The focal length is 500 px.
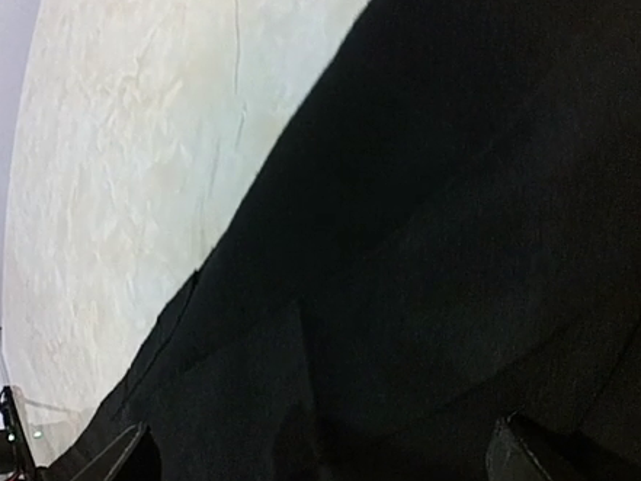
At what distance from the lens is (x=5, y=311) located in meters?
0.60

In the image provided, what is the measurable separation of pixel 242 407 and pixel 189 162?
99mm

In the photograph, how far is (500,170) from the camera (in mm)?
96

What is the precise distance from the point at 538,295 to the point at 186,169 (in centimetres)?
15.0

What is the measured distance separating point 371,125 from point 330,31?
4.0cm

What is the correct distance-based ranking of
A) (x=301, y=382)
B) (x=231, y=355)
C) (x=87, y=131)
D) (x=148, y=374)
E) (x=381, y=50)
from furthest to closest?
(x=87, y=131)
(x=148, y=374)
(x=231, y=355)
(x=301, y=382)
(x=381, y=50)

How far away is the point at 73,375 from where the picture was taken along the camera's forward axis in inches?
13.23

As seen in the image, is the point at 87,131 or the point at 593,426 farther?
the point at 87,131

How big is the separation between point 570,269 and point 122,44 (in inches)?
10.39

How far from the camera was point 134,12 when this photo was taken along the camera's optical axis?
24.7 centimetres

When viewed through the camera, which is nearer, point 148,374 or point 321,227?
point 321,227

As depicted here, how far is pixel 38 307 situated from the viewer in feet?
1.36

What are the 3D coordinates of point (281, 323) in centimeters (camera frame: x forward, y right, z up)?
(14.4, -1.1, -2.4)

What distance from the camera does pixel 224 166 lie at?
0.581ft

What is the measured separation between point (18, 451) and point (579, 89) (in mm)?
702

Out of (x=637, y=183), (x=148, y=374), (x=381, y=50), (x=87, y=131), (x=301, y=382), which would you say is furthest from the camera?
(x=87, y=131)

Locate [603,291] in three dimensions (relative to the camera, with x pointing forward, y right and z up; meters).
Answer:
(0.082, 0.052, -0.010)

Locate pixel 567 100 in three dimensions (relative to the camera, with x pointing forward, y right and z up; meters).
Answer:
(0.085, 0.048, 0.026)

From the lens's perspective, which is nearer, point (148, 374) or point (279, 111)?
point (279, 111)

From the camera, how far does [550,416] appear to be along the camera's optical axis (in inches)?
3.51

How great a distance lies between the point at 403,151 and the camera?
0.367 ft

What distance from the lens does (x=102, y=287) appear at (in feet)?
0.90

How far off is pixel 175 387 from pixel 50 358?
0.28 meters
